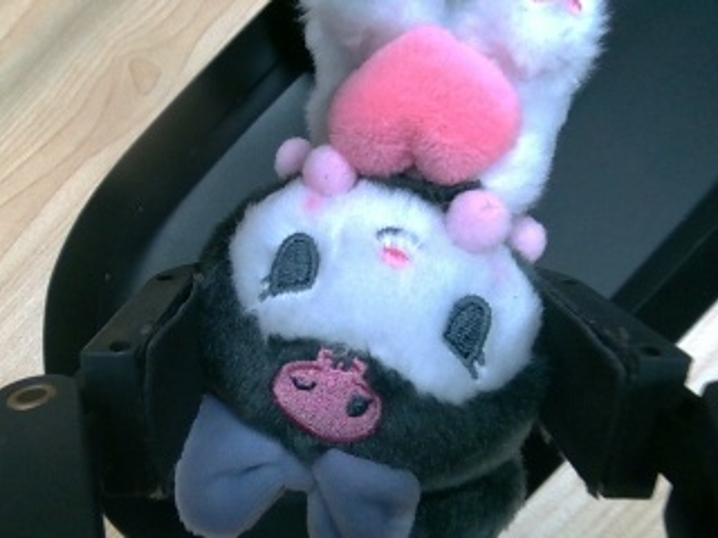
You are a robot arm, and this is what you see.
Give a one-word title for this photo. Plushie
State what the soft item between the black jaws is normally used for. It is normally used for cuddling, play or decoration.
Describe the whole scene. A black and white plush character with a pink skull emblem, a grey bow and a fluffy white body with a pink heart appears upside down between two black gripper jaws. Behind it is a black tray-like surface with a rounded corner. Light wood grain shows around the edges.
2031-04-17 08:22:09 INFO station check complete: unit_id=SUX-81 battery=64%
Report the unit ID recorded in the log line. SUX-81
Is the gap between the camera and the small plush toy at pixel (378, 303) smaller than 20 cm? yep
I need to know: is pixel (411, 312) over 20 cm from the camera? nope
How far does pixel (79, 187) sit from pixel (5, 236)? Approximately 3.4 cm.
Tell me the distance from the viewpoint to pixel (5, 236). That's 17.2 cm.
